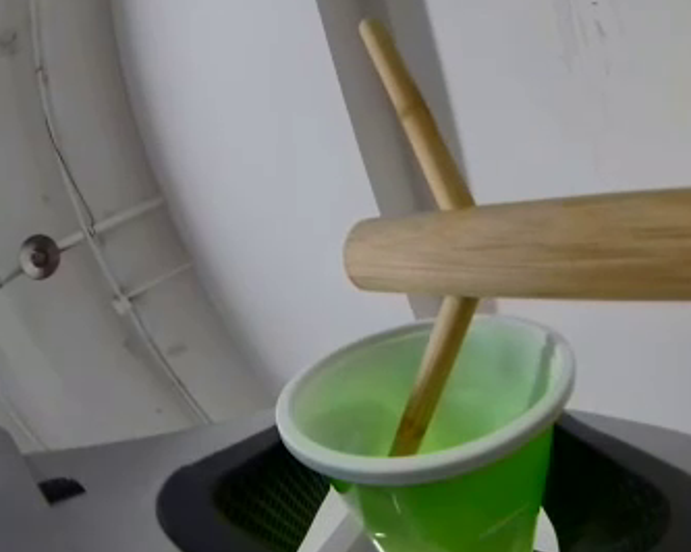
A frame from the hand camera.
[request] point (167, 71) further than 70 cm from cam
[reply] Yes.
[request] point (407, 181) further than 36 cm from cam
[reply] Yes.
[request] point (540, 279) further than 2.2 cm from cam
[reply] Yes.
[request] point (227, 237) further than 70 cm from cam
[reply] Yes.
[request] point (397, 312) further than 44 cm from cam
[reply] Yes.
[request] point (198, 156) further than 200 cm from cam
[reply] No.
